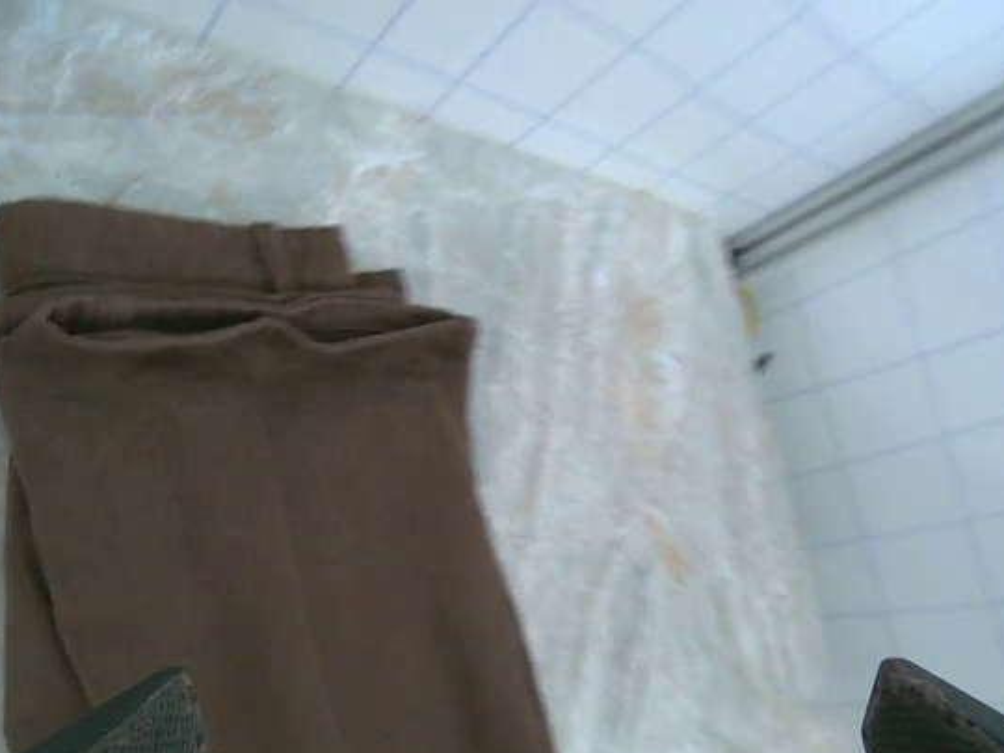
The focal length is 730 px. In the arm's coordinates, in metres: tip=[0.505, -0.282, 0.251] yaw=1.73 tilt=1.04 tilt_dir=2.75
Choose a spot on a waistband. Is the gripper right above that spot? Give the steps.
Waistband: at (209, 279)
Spot straight below the gripper: (104, 717)
Error right in the picture: about 0.005 m
Error up in the picture: about 0.180 m
Picture right, in the arm's axes = (cos(yaw), sin(yaw)) = (cos(1.73), sin(1.73)) = (-0.159, 0.987)
Picture up, in the arm's axes = (-sin(yaw), cos(yaw)) = (-0.987, -0.159)
Move = error right * picture right + error up * picture up = 0.005 * (-0.159, 0.987) + 0.180 * (-0.987, -0.159) = (-0.178, -0.024) m
New position = tip + move = (0.505, -0.282) + (-0.178, -0.024) = (0.327, -0.306) m
Length of the move = sqrt((-0.178)^2 + (-0.024)^2) = 0.180 m
Lined up (within 0.02 m)? 0.180 >= 0.02, so no
